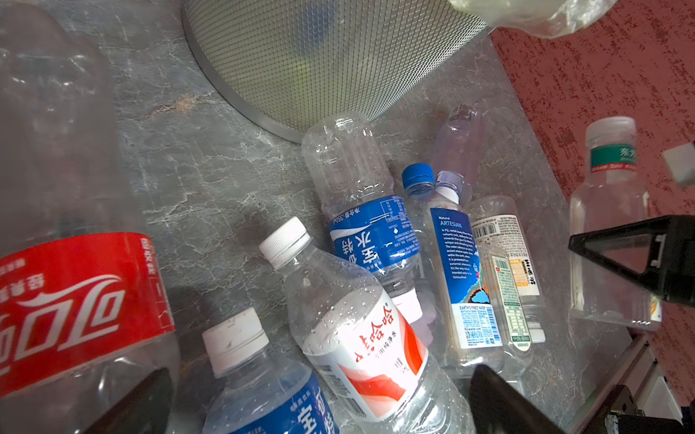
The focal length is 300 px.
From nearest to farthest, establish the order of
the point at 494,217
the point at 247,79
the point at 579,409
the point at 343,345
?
the point at 343,345, the point at 247,79, the point at 494,217, the point at 579,409

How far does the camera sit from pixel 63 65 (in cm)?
18.2

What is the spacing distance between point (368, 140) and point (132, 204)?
0.559 ft

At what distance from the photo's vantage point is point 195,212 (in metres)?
0.203

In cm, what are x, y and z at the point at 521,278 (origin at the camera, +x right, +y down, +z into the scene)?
(17.9, 6.0, 33.5)

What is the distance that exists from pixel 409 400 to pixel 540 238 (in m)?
0.439

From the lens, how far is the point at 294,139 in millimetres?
278

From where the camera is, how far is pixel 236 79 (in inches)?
9.27

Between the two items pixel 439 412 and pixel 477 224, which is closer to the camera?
pixel 439 412

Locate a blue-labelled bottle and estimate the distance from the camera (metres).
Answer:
(266, 429), 0.133 metres

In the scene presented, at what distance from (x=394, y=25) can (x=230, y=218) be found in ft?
0.537

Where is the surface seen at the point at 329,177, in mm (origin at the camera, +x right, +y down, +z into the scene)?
(-16, -29, 240)

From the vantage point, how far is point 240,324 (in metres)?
0.154

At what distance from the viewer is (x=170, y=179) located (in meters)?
0.201

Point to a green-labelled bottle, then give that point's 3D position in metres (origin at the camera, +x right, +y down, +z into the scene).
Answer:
[606, 205], at (0.264, -0.012, 0.337)

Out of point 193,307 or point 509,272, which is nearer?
point 193,307

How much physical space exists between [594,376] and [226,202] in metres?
0.549

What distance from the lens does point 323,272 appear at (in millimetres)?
195

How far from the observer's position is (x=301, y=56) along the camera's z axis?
8.18 inches
